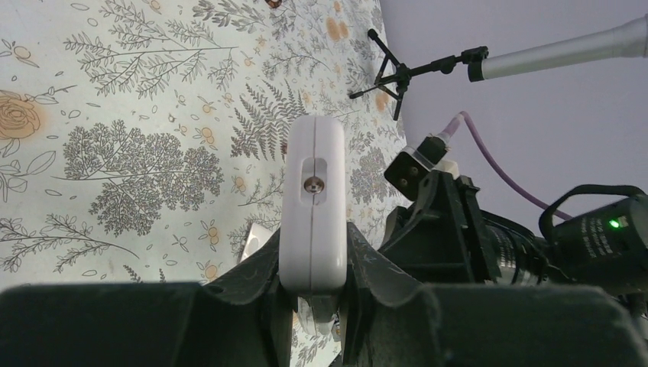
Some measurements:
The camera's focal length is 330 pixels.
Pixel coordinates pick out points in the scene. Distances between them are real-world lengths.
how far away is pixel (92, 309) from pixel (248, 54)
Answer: About 38.7 cm
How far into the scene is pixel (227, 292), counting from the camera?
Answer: About 7.1 cm
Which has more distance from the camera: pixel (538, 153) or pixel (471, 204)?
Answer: Pixel (538, 153)
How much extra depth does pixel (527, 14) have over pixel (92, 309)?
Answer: About 58.8 cm
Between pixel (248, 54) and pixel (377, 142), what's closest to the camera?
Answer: Pixel (248, 54)
